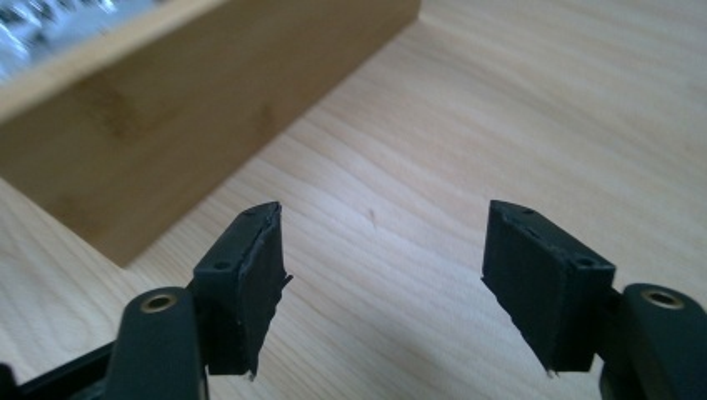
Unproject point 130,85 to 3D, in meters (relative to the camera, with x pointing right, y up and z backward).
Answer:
(-0.065, 0.034, -0.106)

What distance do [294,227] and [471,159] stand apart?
9.2cm

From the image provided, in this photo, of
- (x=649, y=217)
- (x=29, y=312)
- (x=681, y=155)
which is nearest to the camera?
(x=29, y=312)

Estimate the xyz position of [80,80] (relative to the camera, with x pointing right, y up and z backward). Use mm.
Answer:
(-71, 31, -94)

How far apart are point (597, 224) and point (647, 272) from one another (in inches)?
1.02

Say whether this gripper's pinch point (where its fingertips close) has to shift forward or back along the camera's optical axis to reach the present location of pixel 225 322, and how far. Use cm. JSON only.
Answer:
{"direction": "back", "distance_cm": 4.7}

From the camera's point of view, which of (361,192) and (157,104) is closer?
(157,104)

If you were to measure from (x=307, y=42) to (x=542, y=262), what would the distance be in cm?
13.8

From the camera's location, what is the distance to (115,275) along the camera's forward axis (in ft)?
0.461

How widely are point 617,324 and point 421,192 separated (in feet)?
0.355

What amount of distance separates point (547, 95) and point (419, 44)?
0.083 meters

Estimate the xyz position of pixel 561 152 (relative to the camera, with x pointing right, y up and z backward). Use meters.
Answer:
(0.105, 0.024, -0.183)

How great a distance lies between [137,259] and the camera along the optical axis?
0.474 ft

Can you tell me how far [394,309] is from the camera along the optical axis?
13.7cm

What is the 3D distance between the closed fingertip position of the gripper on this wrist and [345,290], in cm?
4.2

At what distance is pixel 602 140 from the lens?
0.188 metres

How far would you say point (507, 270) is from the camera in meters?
0.084

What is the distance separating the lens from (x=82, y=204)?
113mm

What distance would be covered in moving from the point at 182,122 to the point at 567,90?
0.672 ft

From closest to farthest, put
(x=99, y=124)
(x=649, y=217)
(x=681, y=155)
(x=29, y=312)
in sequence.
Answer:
(x=99, y=124)
(x=29, y=312)
(x=649, y=217)
(x=681, y=155)

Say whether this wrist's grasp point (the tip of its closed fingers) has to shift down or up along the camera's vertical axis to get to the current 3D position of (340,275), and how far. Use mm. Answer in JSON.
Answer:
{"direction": "down", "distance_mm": 24}

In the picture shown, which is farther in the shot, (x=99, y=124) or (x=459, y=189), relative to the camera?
(x=459, y=189)

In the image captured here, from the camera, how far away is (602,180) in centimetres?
17.4

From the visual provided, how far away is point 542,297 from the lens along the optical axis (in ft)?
0.237

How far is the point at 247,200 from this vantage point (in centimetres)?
16.2

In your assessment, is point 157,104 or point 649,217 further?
point 649,217

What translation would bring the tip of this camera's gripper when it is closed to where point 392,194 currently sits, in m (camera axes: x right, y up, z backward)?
(0.009, 0.009, -0.053)
